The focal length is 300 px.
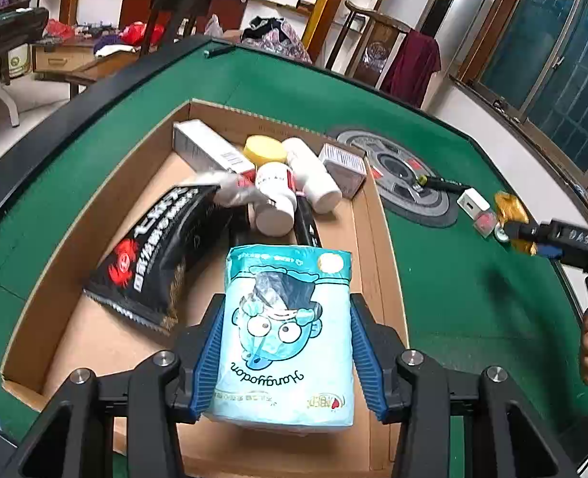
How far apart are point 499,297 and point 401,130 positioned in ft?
1.29

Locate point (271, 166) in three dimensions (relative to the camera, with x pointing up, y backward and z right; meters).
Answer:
(0.059, -0.236, -0.018)

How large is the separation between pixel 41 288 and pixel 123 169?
0.11 metres

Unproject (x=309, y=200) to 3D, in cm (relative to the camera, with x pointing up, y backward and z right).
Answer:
(3.3, -25.1, 1.3)

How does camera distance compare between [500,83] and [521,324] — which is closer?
[521,324]

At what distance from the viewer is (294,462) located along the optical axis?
127mm

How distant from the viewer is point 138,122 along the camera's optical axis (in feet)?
0.92

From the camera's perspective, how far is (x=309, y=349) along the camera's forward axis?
0.10 m

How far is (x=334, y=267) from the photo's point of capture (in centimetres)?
11.5

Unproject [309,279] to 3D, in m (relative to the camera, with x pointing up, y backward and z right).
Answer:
(-0.016, -0.112, 0.006)

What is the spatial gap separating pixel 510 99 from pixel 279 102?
1.81m

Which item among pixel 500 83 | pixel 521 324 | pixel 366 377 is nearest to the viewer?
pixel 366 377

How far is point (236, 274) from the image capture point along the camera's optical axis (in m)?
0.11

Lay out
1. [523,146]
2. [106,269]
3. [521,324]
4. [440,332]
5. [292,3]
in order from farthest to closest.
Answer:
[292,3] → [523,146] → [521,324] → [440,332] → [106,269]

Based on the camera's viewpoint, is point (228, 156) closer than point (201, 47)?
Yes

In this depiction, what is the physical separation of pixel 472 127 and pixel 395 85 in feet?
2.63

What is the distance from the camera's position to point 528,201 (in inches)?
44.24

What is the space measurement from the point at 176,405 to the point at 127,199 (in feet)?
0.57

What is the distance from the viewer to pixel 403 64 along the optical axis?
3.681ft

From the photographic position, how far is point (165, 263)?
0.14 m

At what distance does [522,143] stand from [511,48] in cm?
83.2

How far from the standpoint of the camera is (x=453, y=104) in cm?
177.4

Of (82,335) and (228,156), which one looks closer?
(82,335)
